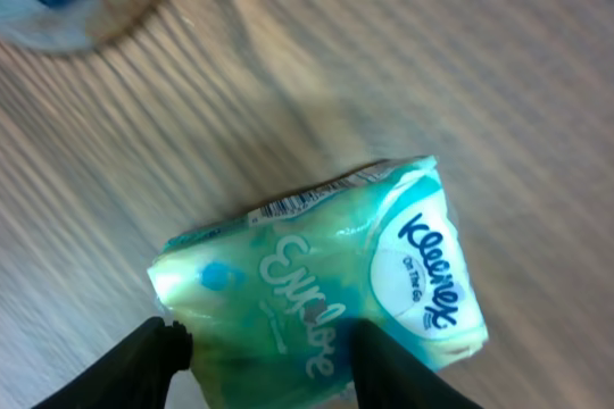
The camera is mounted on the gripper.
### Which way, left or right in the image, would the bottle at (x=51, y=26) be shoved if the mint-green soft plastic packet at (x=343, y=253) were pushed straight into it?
left

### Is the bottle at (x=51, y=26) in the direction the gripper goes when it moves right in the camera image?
no

